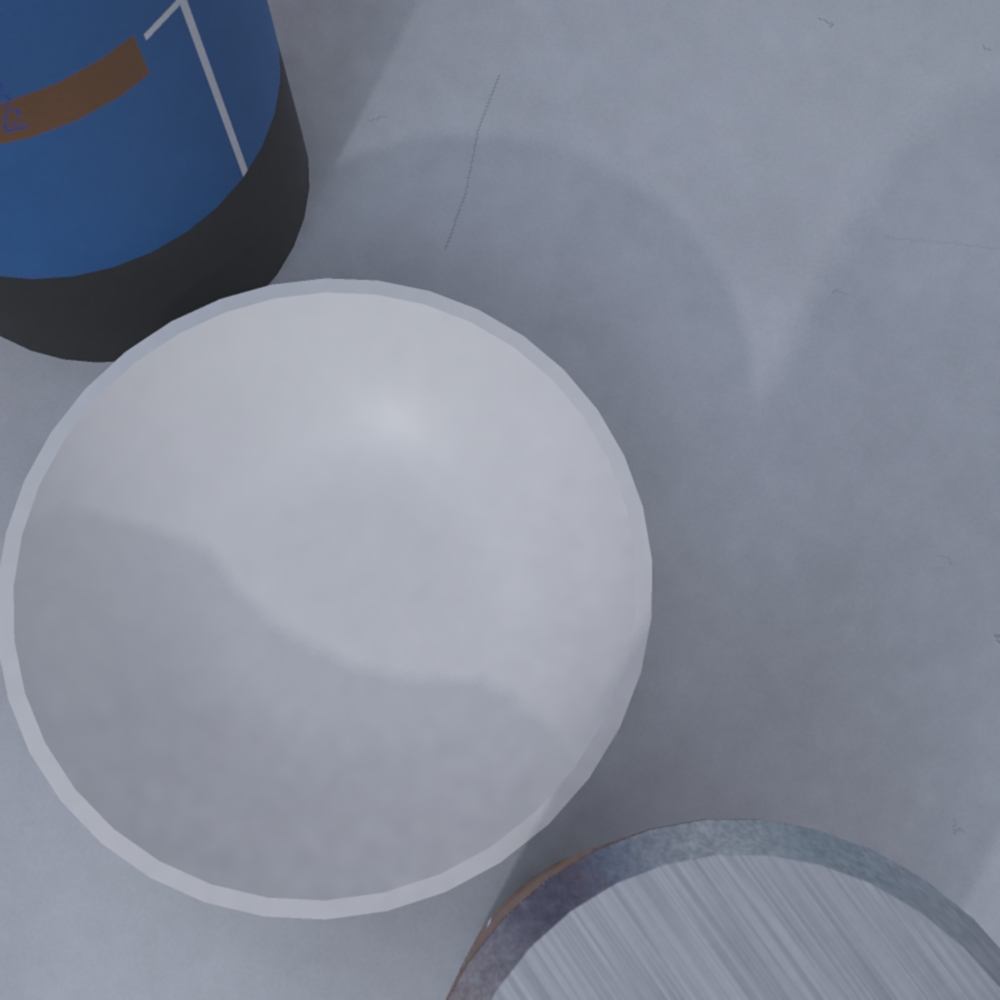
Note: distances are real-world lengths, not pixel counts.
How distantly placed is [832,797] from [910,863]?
1.9cm

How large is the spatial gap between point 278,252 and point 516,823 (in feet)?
0.447

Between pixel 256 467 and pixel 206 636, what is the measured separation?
0.119ft

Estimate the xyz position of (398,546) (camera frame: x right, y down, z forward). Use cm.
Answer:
(-2.1, 1.0, 25.7)

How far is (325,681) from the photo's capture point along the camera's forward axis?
0.815 ft

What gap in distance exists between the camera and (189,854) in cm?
21.7

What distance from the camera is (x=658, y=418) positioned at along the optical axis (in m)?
0.269

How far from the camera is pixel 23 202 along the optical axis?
0.210 metres

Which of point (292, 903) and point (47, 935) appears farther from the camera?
point (47, 935)

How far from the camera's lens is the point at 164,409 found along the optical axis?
0.247 meters

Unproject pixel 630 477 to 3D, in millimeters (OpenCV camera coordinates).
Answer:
(24, -4, 229)

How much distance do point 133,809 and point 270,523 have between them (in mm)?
65

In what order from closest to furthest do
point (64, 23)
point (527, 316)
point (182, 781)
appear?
point (64, 23), point (182, 781), point (527, 316)

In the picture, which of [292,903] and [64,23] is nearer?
[64,23]

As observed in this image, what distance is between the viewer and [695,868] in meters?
0.136

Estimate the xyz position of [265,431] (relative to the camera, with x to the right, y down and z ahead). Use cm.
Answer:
(-4.9, -1.4, 25.8)

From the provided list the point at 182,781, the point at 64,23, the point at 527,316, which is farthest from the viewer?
the point at 527,316

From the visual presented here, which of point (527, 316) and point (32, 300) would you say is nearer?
point (32, 300)

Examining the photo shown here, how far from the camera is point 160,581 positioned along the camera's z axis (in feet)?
0.823

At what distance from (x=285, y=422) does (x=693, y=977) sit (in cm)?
15.6

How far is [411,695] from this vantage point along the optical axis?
0.248m

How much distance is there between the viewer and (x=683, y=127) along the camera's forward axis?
290 mm
